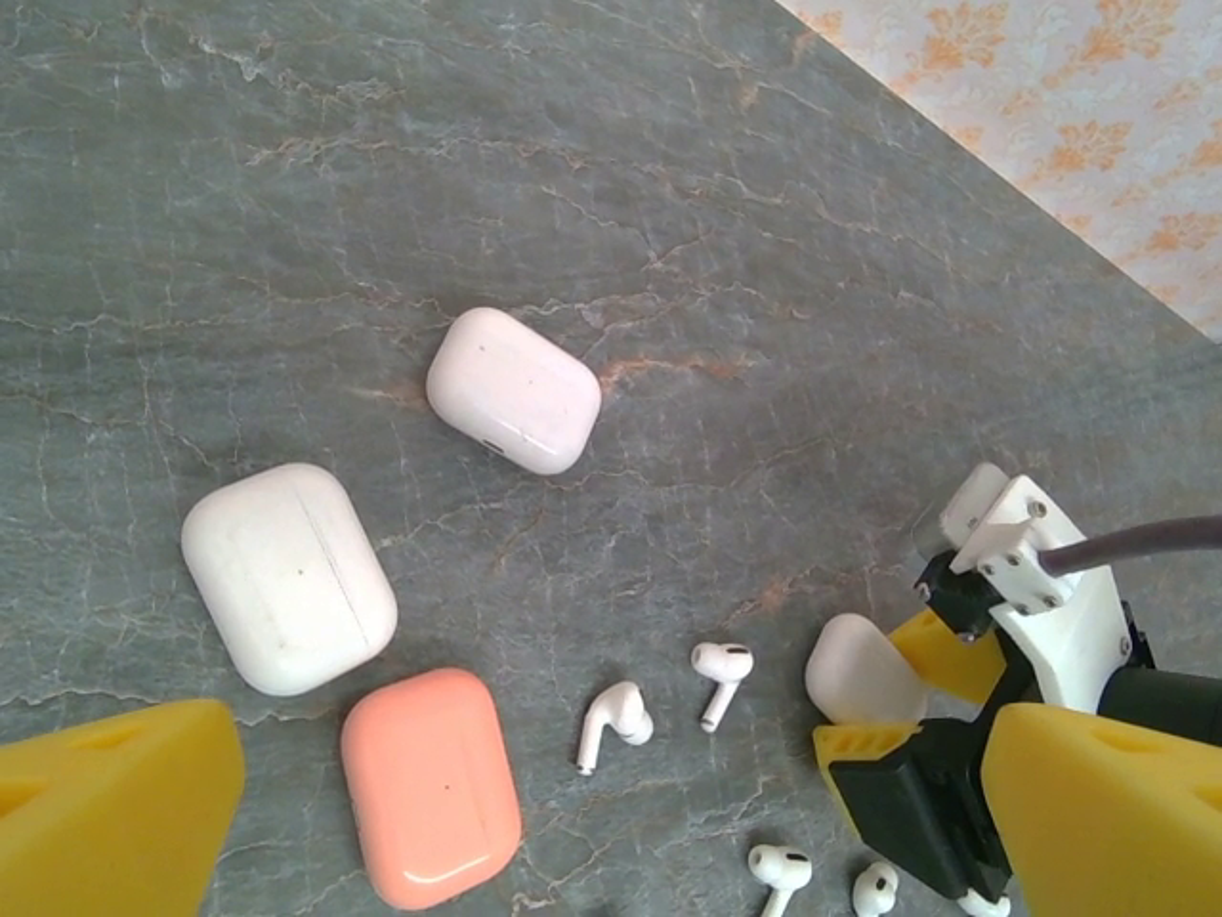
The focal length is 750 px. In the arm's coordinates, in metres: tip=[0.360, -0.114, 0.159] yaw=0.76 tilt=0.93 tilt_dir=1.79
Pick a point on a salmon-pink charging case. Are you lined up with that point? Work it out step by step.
Salmon-pink charging case: at (426, 763)
Where the gripper would land if it went straight down: (319, 718)
Error right in the image ≈ 0.025 m
Error up in the image ≈ -0.011 m
Image right, in the arm's axes = (cos(yaw), sin(yaw)) = (cos(0.76), sin(0.76)) = (0.725, 0.689)
Image up, in the arm's axes = (-sin(yaw), cos(yaw)) = (-0.689, 0.725)
Move = error right × image right + error up × image up = 0.025 × (0.725, 0.689) + (-0.011) × (-0.689, 0.725) = (0.026, 0.009) m
Goal = tip + move = (0.360, -0.114) + (0.026, 0.009) = (0.386, -0.105) m
Length of the move = √(0.026² + 0.009²) = 0.028 m
Lined up (within 0.02 m)? 0.028 ≥ 0.02, so no
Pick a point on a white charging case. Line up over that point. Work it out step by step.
White charging case: at (287, 572)
Where the gripper would land if it went straight down: (319, 718)
Error right in the image ≈ -0.017 m
Error up in the image ≈ 0.038 m
Image right, in the arm's axes = (cos(yaw), sin(yaw)) = (cos(0.76), sin(0.76)) = (0.725, 0.689)
Image up, in the arm's axes = (-sin(yaw), cos(yaw)) = (-0.689, 0.725)
Move = error right × image right + error up × image up = -0.017 × (0.725, 0.689) + 0.038 × (-0.689, 0.725) = (-0.039, 0.016) m
Goal = tip + move = (0.360, -0.114) + (-0.039, 0.016) = (0.321, -0.098) m
Length of the move = √((-0.039)² + 0.016²) = 0.042 m
Lined up before the move (within 0.02 m)? 0.042 ≥ 0.02, so no
